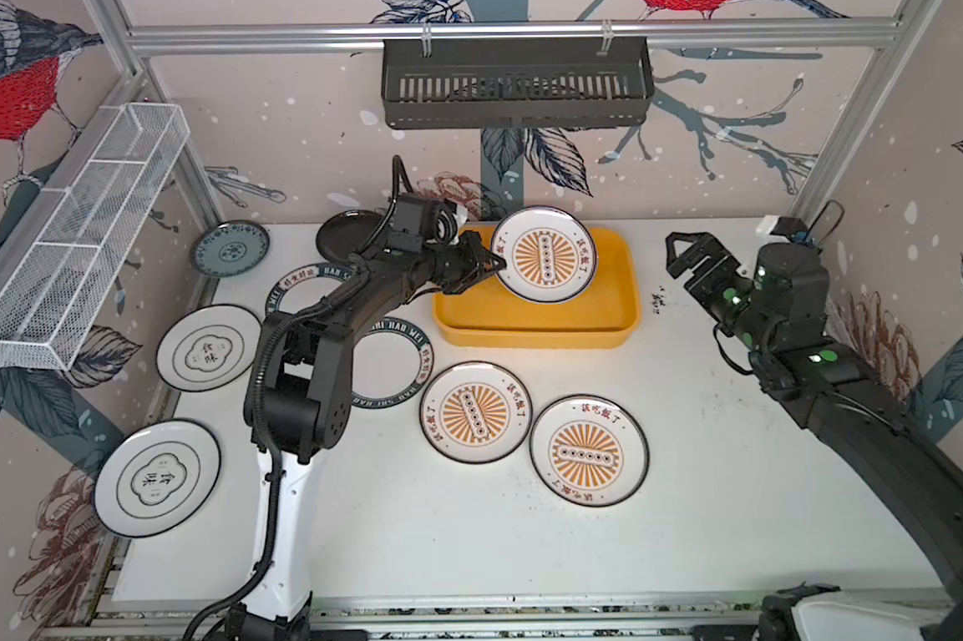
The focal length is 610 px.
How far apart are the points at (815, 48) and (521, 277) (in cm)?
60.5
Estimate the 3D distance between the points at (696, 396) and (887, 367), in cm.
33.0
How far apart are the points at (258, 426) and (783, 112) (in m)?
0.999
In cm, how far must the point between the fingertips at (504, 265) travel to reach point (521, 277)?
3.4
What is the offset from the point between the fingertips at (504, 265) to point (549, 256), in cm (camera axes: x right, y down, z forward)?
7.5, -1.6, 1.6
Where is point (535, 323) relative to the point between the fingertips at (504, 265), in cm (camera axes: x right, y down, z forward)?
5.0, 9.4, -0.9
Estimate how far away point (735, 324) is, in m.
0.673
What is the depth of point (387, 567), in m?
0.829
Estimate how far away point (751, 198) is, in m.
1.213
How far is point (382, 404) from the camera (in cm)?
96.6
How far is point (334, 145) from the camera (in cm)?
112.3
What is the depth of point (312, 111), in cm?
107.7
